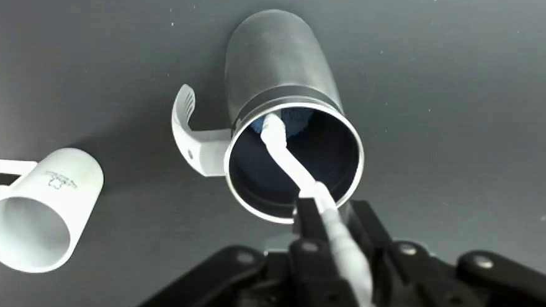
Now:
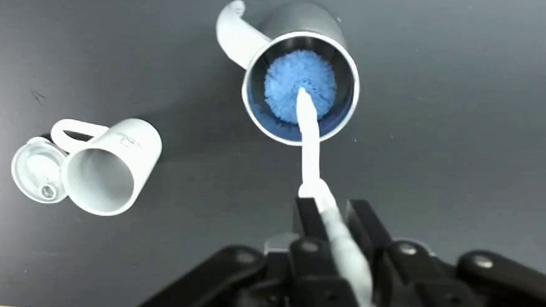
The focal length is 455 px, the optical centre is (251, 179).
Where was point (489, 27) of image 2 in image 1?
[458, 25]
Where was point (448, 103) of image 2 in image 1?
[419, 109]
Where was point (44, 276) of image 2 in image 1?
out of view
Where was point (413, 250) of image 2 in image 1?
on the gripper
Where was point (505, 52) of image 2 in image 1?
[476, 51]
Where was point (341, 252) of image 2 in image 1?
on the gripper
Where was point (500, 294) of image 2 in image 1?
on the gripper
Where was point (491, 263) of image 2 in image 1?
on the gripper
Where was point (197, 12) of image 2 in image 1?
[130, 24]
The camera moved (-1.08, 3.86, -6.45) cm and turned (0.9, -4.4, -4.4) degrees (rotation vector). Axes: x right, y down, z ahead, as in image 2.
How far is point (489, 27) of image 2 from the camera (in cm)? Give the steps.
Same point in image 1: (458, 25)
Lens distortion: small
With the camera's turn undone = (458, 25) rotated by (-0.9, 4.4, 4.4) degrees = (512, 45)
Disparity in x = 512 − 489 = 23 px
Pixels from centre = 512 − 251 = 261 px
Depth = (focal length × move right − pixels from centre × move ahead) / disparity = (455 × (-1.08) − 261 × (-6.45)) / 23 = (-491.4 − (-1683.45)) / 23 = 1192.05 / 23 = 51.8 cm
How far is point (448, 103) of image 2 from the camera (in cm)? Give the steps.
Same point in image 1: (419, 109)
Lens distortion: small
With the camera's turn undone = (419, 109) rotated by (-0.9, 4.4, 4.4) degrees = (464, 129)
Disparity in y = 129 − 103 = 26 px
Pixels from centre = 129 − 179 = -50 px
Depth = (focal length × move down − pixels from centre × move ahead) / disparity = (455 × 3.86 − (-50) × (-6.45)) / 26 = (1756.3 − 322.5) / 26 = 1433.8 / 26 = 55.1 cm
